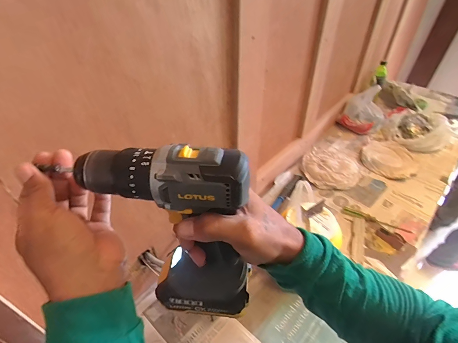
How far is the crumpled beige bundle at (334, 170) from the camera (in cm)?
106.5
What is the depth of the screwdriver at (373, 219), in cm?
89.1
